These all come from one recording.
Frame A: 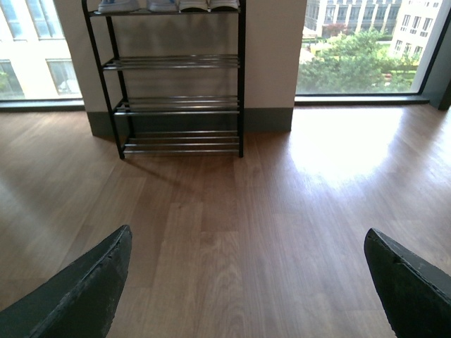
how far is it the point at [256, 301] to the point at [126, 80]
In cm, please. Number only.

97.7

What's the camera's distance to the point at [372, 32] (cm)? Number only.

140.6

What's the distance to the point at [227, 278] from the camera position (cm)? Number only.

67.4

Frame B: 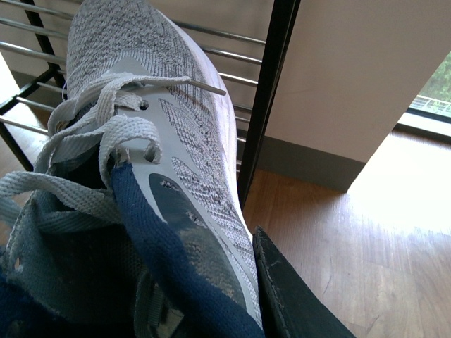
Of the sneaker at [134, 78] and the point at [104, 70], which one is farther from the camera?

point at [104, 70]

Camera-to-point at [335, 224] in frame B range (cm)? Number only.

68.6

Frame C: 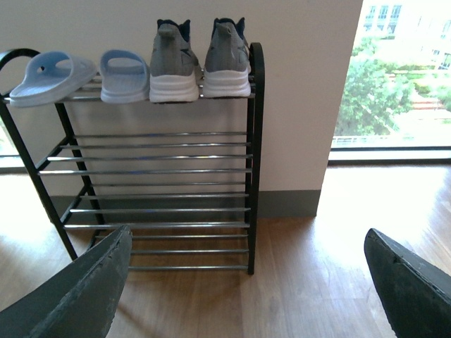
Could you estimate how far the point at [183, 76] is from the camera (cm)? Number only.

51.7

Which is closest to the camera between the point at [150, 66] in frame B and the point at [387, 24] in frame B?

point at [150, 66] in frame B

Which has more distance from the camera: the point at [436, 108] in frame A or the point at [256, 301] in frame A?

point at [436, 108] in frame A

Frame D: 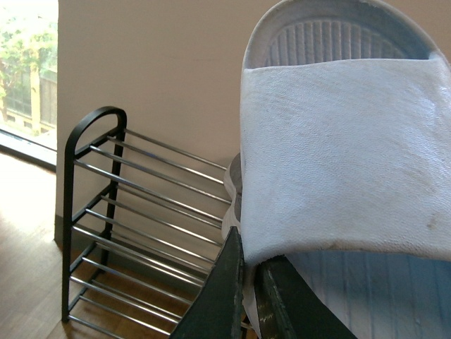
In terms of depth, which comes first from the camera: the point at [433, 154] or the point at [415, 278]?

point at [433, 154]

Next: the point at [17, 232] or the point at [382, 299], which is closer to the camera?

point at [382, 299]

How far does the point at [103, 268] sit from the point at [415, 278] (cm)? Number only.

76.4

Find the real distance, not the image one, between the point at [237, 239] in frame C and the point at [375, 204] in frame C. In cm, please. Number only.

57.1

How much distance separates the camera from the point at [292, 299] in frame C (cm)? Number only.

73.4

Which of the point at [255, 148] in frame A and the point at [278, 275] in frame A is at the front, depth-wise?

point at [278, 275] in frame A

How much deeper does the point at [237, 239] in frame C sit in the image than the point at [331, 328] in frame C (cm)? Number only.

23.0

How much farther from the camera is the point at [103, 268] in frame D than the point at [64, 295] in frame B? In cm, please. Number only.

64.8

